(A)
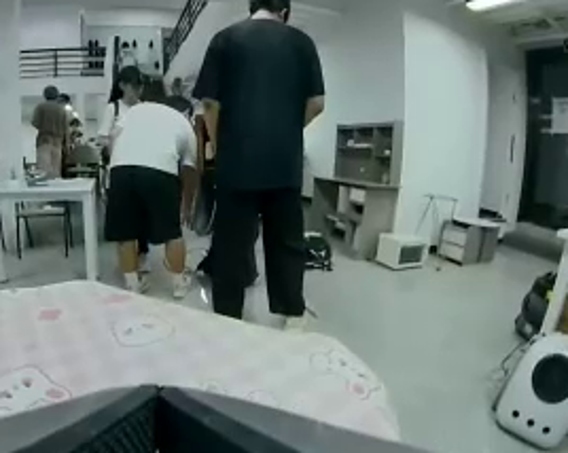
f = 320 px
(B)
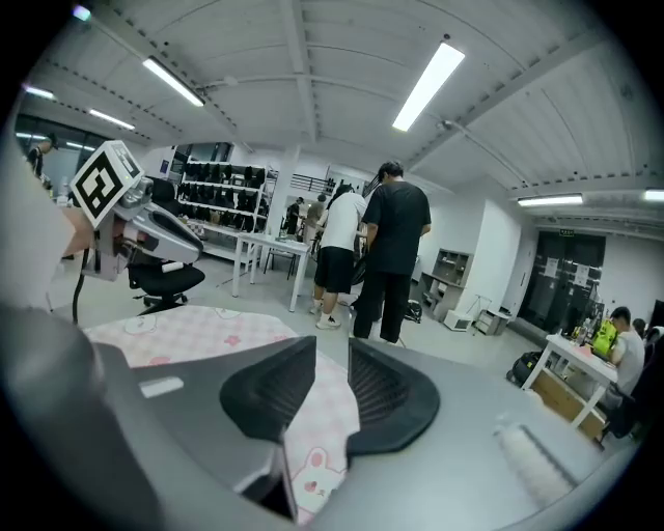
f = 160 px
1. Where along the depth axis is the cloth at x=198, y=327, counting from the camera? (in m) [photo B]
0.26
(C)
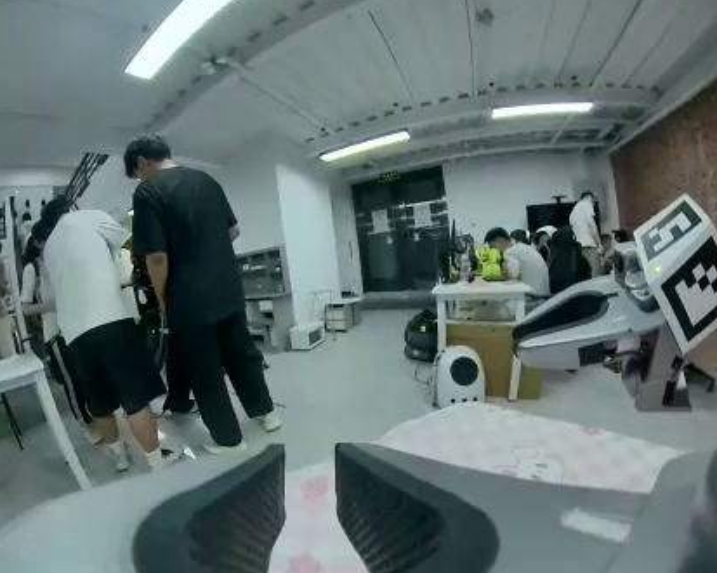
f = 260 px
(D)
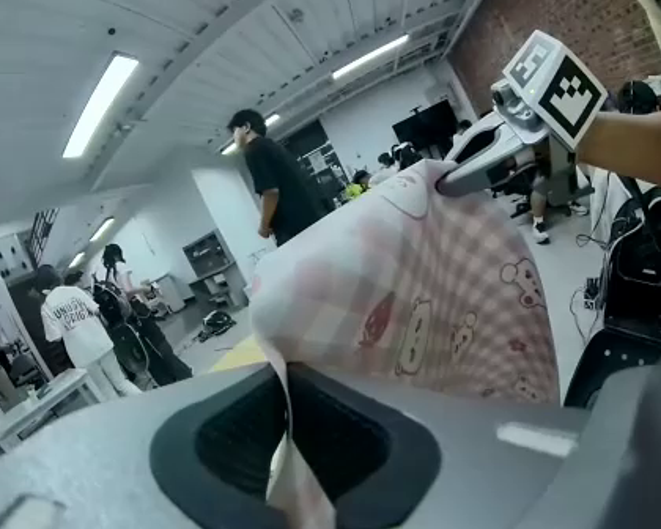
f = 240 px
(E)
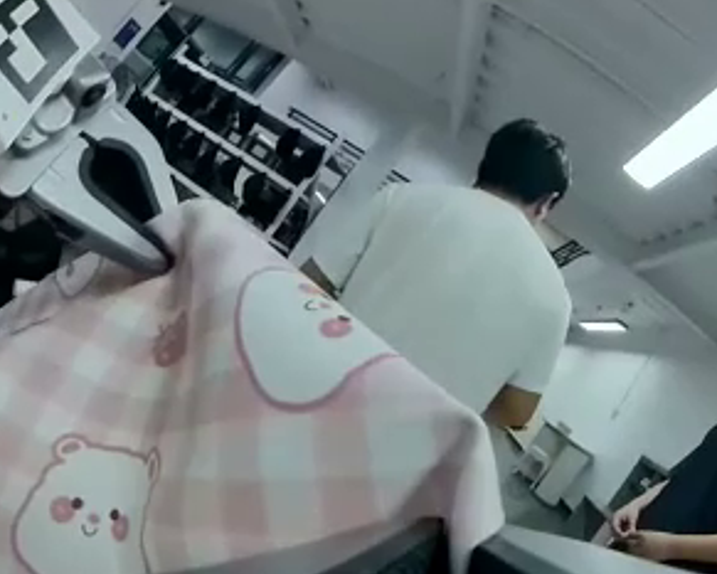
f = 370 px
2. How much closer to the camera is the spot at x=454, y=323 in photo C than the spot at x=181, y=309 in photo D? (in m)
2.20
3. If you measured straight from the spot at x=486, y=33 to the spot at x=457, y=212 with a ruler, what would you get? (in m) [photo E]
2.10
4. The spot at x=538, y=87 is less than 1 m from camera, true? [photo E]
No
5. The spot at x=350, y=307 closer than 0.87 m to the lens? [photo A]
No
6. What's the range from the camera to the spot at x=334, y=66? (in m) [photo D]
2.86
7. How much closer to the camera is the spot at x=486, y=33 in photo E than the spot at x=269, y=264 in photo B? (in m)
1.01
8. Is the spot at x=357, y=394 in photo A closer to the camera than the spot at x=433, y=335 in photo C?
Yes
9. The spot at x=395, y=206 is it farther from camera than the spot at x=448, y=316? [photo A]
Yes
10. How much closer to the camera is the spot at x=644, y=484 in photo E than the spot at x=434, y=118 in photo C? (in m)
0.82
